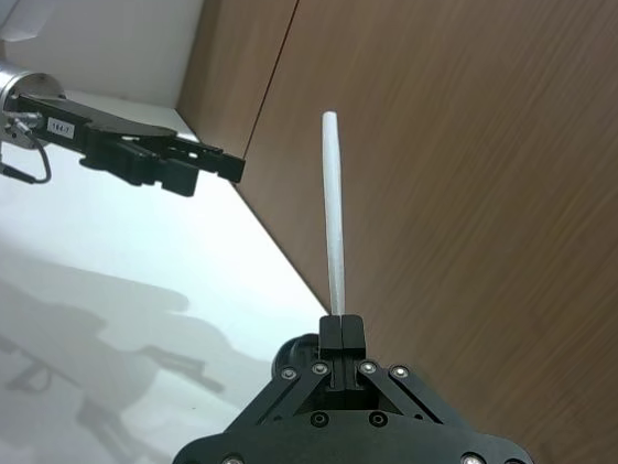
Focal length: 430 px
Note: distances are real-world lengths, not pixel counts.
**Between the spot at pixel 196,36 and the spot at pixel 295,103, how far is it?**
0.413 m.

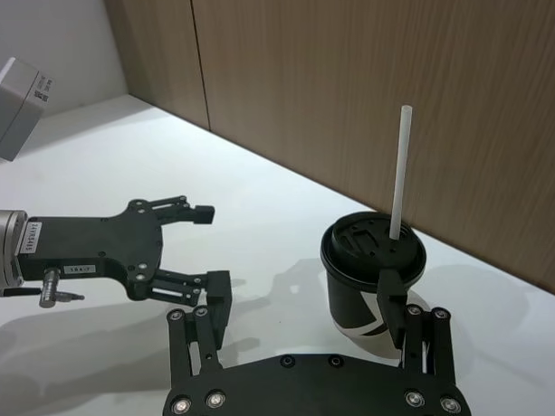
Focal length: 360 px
**Between the spot at pixel 21,321 and the spot at pixel 523,403, how far is it?**
0.483 m.

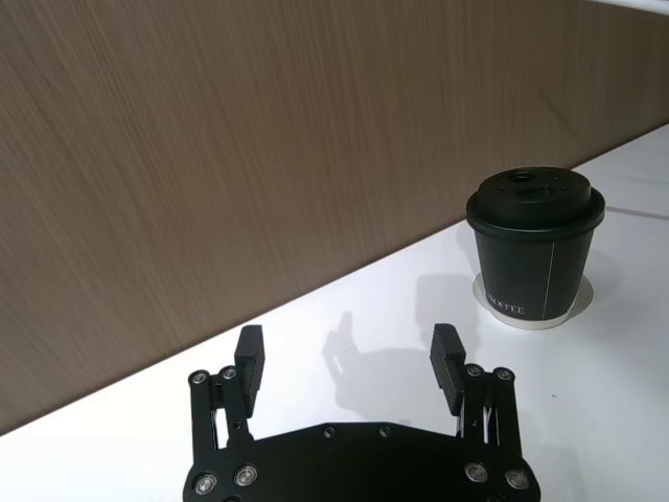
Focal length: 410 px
**Between the spot at pixel 431,482 and the spot at pixel 371,263, how far is it?**
0.351 m.

